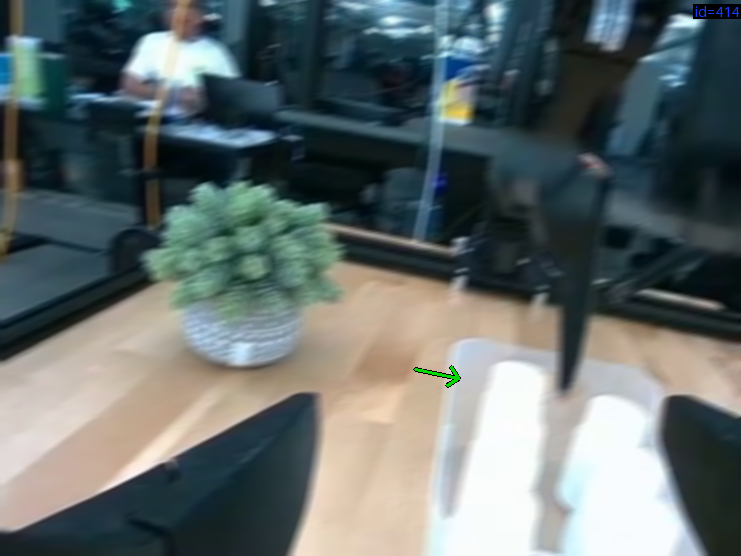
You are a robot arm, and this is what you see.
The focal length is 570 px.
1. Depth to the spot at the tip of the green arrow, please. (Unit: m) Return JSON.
{"value_m": 0.400}
